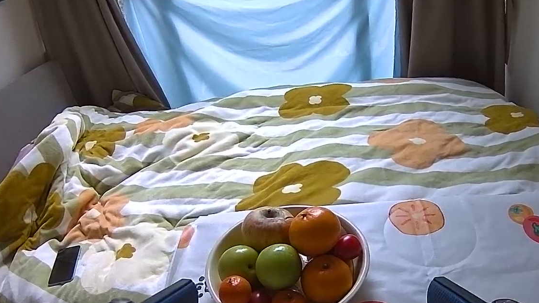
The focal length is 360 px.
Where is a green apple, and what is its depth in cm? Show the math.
Position in the image: (279, 262)
Endpoints: (255, 266), (301, 266)
Size in the image = 301 - 255 = 46 px
Actual size ~ 5.1 cm
Distance = focal length * actual size / size in the image = 360 * 5.1 / 46 = 39.9 cm
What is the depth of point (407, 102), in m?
1.236
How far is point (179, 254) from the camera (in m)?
0.494
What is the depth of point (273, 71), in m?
1.675
